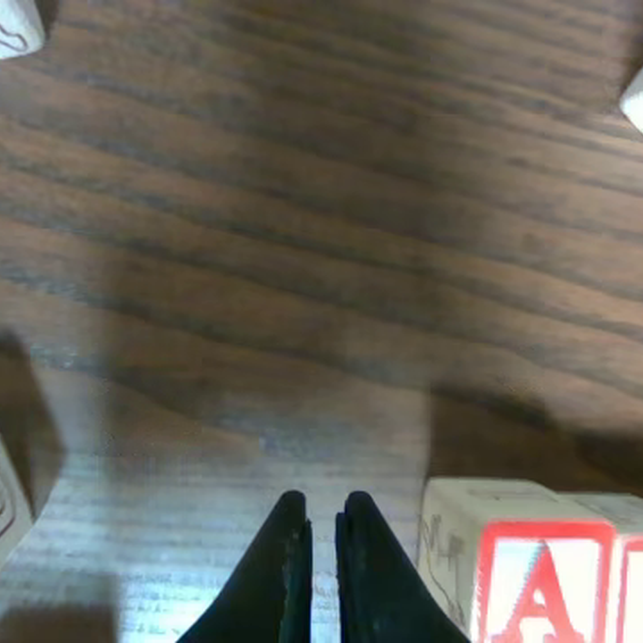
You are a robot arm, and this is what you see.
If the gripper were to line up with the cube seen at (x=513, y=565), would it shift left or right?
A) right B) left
A) right
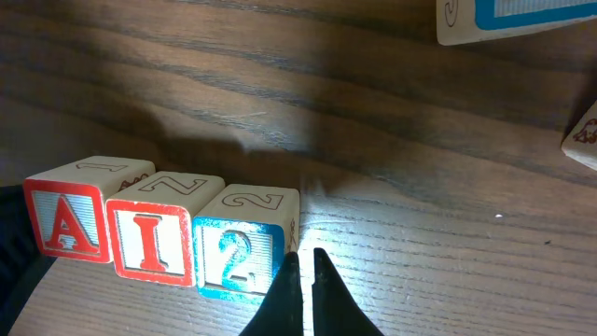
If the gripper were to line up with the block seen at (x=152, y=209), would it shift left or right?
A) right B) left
B) left
